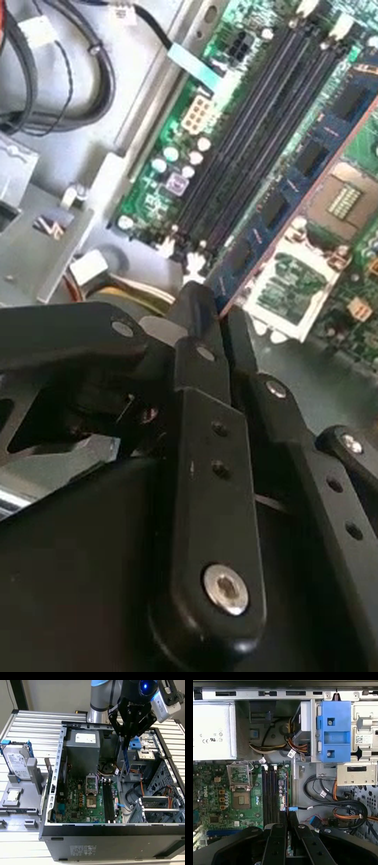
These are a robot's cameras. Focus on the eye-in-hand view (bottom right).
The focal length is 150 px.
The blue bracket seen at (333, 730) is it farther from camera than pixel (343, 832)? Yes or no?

yes

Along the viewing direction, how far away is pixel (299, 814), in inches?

15in

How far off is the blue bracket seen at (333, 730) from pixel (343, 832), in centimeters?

14cm

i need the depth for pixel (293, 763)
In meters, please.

0.37m

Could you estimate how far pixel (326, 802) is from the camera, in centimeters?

37cm

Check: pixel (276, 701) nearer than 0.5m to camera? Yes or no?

yes

